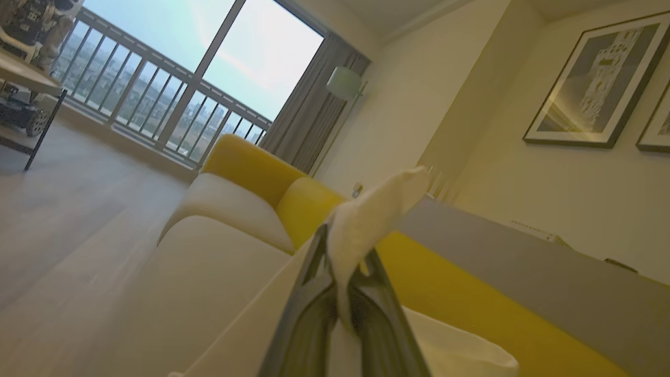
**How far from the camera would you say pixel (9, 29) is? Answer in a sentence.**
Pixel (9, 29) sits 1.868 m from the camera.

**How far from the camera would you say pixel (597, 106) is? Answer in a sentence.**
Pixel (597, 106) sits 1.358 m from the camera.

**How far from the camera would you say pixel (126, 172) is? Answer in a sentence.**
Pixel (126, 172) sits 2.559 m from the camera.

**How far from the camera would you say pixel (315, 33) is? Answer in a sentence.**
Pixel (315, 33) sits 3.654 m from the camera.

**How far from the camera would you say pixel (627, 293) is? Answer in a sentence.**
Pixel (627, 293) sits 0.722 m from the camera.

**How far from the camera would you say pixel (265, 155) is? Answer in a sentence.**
Pixel (265, 155) sits 2.673 m from the camera.

